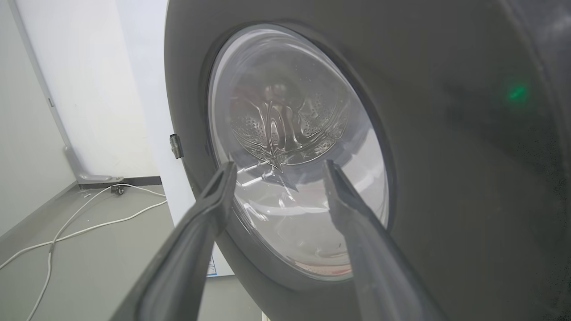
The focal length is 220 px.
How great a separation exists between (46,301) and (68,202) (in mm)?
560

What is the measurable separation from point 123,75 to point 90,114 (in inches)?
10.00

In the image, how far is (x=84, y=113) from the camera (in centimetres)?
94.8

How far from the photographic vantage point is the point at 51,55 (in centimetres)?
83.3

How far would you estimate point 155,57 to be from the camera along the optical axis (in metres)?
0.374

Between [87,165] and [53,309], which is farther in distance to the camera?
[87,165]

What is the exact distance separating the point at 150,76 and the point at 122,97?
2.379 ft

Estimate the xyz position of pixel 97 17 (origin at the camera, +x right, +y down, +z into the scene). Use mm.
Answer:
(-711, -523, 799)

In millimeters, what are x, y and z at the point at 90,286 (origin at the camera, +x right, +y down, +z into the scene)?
(-585, 401, 633)

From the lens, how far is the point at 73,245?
77.5cm

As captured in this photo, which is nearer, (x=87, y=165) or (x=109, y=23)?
(x=109, y=23)

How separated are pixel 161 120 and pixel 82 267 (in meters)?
0.674

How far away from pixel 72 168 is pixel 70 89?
1.248 ft

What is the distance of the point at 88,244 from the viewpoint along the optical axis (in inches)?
30.55

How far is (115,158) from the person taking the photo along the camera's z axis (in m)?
1.053

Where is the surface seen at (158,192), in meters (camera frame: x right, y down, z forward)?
(-0.608, 0.189, 1.065)

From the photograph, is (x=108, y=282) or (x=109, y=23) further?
(x=109, y=23)

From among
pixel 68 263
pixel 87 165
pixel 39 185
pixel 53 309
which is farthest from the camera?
pixel 87 165

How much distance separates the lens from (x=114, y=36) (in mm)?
833

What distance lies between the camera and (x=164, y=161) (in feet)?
1.489

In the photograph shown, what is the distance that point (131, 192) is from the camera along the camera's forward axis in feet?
3.529

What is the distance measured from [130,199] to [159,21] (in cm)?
96.0

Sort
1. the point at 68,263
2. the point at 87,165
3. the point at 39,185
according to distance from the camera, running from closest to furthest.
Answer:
the point at 68,263 < the point at 39,185 < the point at 87,165
